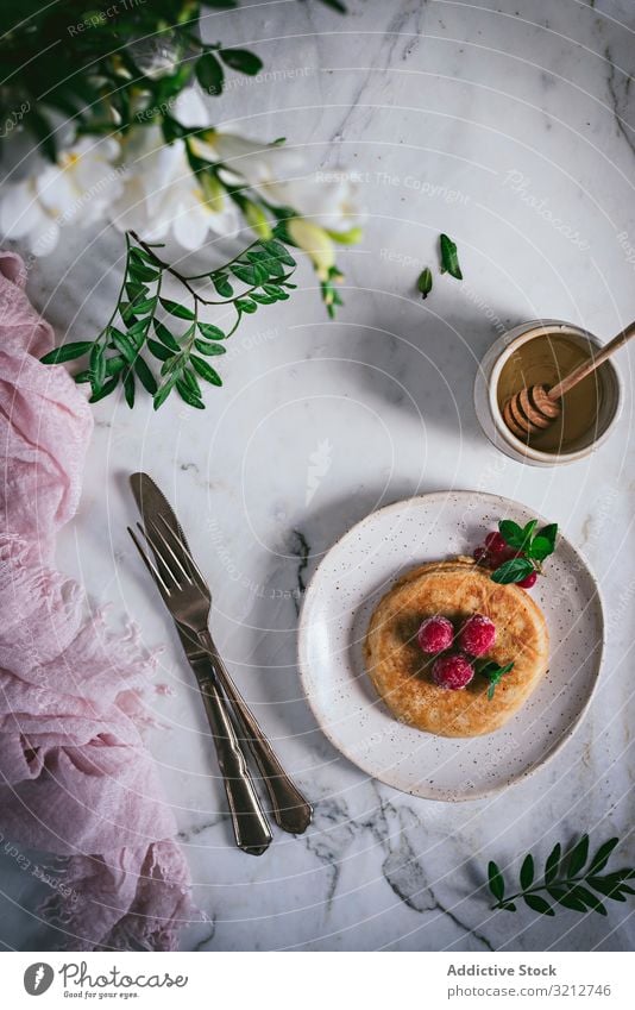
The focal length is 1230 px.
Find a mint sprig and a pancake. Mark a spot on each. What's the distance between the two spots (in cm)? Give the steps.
Mint sprig: at (525, 549), depth ≈ 64.7 cm
Pancake: at (414, 665), depth ≈ 65.3 cm
Difference across the image ≈ 8.5 cm
Depth difference = 65.3 − 64.7 = 0.6 cm
Straight-line distance = √(difference across the image² + depth difference²) = √(8.5² + 0.6²) = 8.5 cm
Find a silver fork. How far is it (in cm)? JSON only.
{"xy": [212, 697], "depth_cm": 67.4}
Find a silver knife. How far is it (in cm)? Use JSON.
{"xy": [215, 670], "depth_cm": 67.4}
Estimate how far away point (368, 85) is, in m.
0.671
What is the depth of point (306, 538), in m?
0.679
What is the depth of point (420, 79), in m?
0.672
